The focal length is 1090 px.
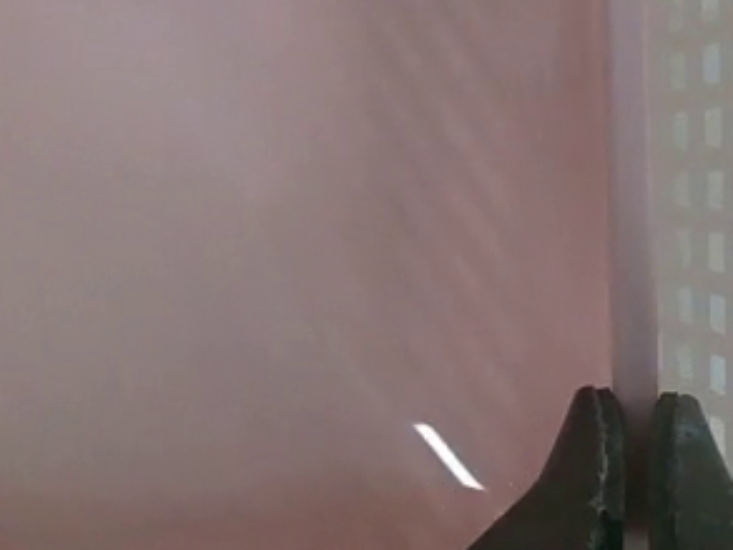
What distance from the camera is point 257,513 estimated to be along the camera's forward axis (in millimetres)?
266

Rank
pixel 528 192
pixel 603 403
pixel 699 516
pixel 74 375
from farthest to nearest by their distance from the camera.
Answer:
pixel 74 375 > pixel 528 192 > pixel 603 403 > pixel 699 516

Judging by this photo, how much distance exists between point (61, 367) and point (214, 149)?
0.201ft

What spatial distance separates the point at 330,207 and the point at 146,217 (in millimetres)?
41

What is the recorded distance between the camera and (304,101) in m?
0.252

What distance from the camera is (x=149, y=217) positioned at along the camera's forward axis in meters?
0.261

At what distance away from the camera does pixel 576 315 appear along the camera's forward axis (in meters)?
0.246

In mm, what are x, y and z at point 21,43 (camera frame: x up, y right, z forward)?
(50, -72, 262)

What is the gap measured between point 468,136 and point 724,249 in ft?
0.214

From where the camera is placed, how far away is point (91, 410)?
0.270m

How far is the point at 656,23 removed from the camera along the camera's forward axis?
23.9cm

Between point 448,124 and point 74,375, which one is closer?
point 448,124

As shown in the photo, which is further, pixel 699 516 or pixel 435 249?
pixel 435 249

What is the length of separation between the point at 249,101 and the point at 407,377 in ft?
0.233

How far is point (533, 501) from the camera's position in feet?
0.331

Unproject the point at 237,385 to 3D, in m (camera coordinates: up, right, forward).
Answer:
(-0.025, -0.028, 0.263)

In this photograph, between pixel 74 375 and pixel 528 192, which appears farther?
pixel 74 375

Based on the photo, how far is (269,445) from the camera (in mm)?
263

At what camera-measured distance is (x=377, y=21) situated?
0.246m

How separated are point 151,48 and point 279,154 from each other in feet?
0.116

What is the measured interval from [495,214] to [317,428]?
6.4 centimetres

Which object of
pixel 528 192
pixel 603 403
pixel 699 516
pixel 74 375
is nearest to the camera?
pixel 699 516

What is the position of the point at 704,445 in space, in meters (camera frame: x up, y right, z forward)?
(-0.019, 0.037, 0.115)
